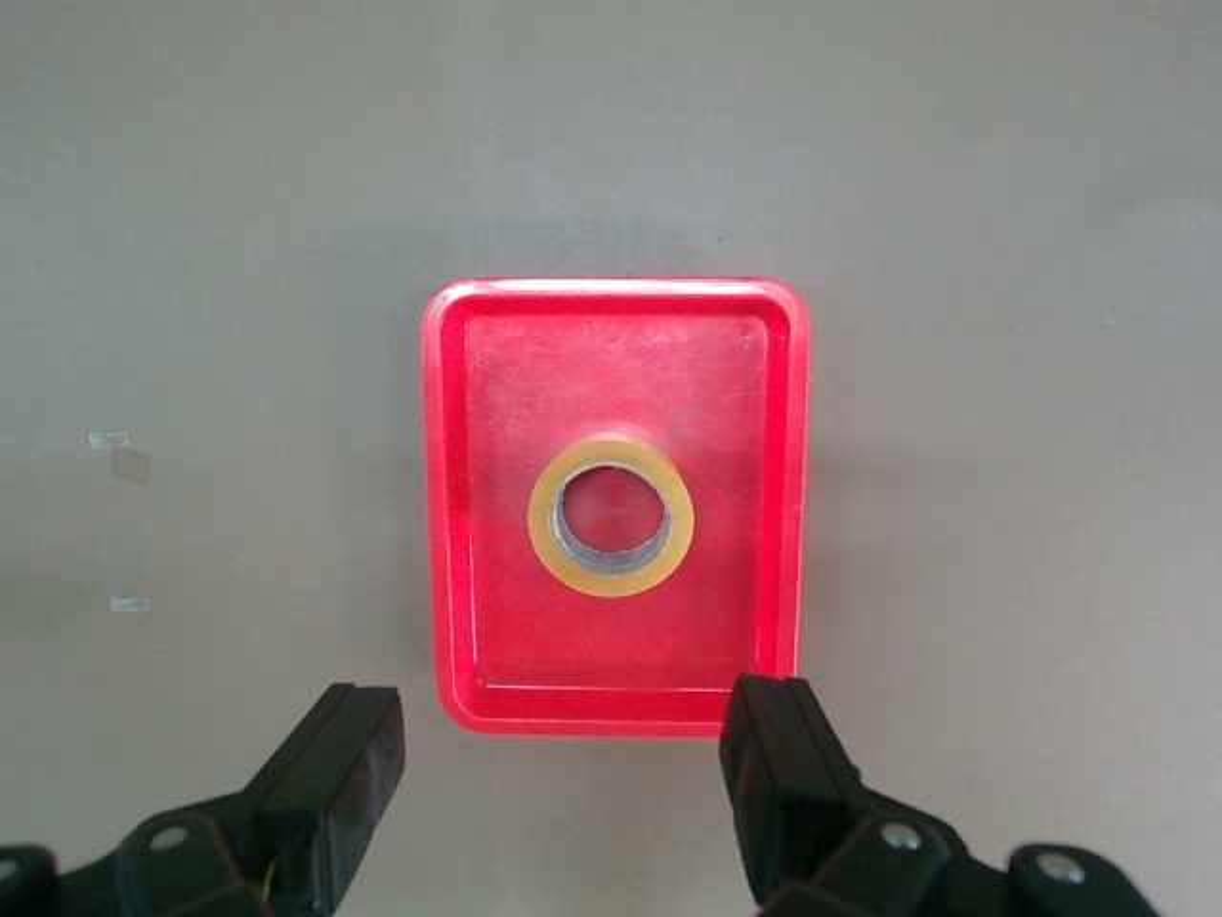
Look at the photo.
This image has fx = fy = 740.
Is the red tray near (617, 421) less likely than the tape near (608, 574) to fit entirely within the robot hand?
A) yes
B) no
A) yes
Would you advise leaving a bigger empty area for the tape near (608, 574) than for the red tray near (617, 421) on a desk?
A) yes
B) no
B) no
